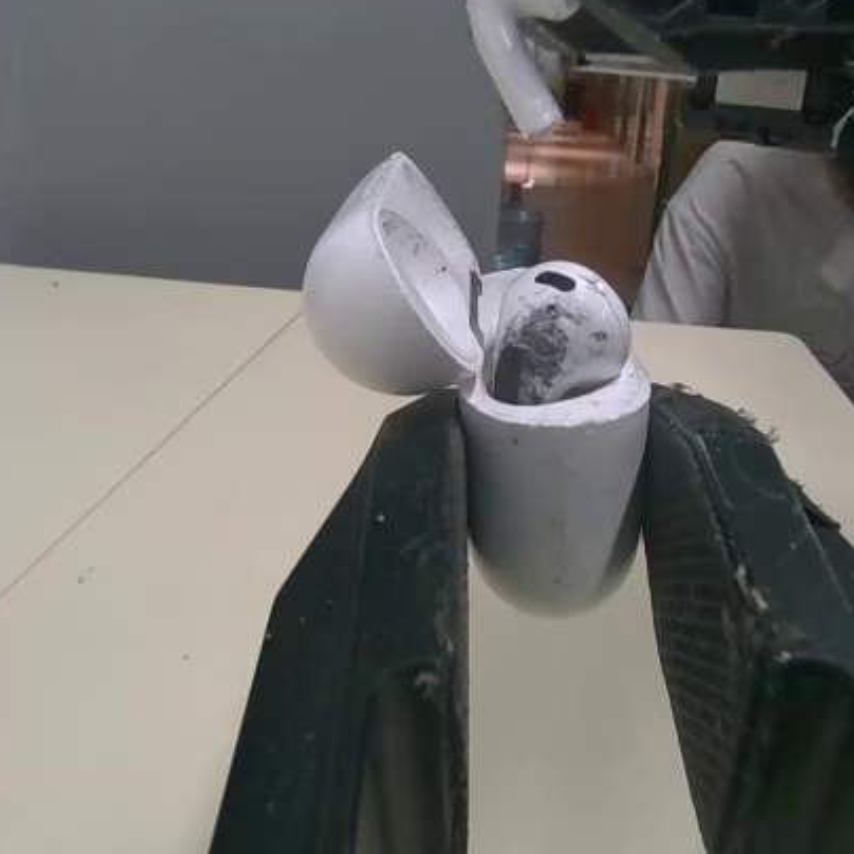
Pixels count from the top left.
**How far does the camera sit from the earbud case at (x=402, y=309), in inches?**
3.4

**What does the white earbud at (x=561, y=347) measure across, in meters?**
0.013

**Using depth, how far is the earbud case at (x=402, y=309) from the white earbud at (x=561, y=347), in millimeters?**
17

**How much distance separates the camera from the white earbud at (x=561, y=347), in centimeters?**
8.3

